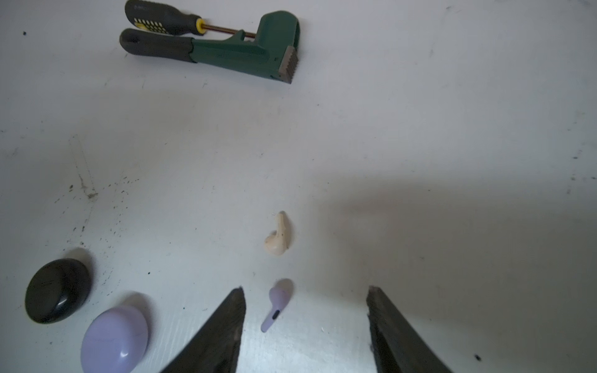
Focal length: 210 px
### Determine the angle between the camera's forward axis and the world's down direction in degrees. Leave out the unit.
18

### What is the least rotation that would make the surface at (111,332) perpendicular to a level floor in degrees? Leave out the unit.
85

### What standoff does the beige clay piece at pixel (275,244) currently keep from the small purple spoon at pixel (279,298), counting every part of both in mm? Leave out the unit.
24

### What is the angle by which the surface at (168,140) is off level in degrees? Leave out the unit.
0

